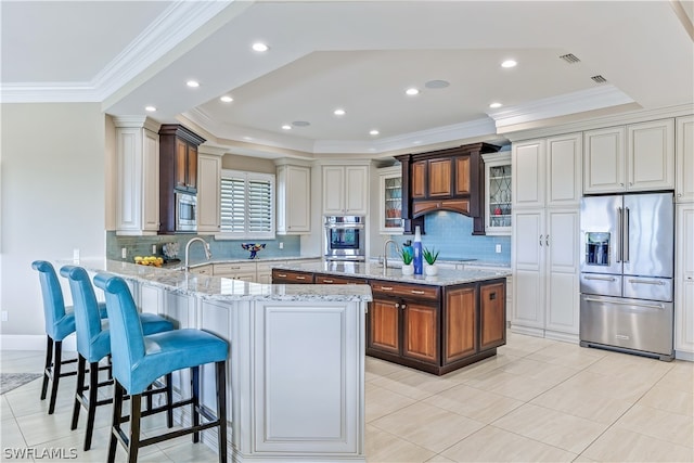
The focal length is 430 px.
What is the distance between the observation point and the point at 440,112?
18.4ft

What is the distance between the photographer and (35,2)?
9.83ft

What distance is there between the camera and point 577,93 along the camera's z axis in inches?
189

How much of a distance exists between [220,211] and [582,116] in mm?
5112

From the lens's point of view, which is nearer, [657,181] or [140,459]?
[140,459]

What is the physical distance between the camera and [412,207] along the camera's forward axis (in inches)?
281

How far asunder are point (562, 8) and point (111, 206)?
4528 mm

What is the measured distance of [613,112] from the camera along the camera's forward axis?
4727 mm

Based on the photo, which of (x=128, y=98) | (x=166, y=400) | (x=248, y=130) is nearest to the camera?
(x=166, y=400)

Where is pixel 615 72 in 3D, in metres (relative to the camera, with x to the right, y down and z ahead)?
(2.19, -1.30, 3.53)

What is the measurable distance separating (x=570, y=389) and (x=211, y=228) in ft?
16.2

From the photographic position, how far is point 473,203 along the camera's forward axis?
634cm

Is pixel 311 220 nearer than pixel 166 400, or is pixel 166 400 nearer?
pixel 166 400

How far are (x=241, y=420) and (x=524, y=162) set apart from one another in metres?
4.73

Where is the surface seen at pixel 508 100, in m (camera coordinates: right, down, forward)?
(1.89, -1.54, 5.08)

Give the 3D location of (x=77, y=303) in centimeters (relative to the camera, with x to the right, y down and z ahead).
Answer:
(-175, 47, 282)

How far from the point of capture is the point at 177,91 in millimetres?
4000

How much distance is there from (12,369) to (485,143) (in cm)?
610

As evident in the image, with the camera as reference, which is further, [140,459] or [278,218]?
[278,218]

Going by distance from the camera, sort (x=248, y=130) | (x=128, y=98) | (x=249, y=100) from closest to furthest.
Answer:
(x=128, y=98)
(x=249, y=100)
(x=248, y=130)

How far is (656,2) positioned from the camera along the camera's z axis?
8.13 feet

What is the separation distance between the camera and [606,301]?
4.87m

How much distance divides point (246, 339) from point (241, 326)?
0.25 feet
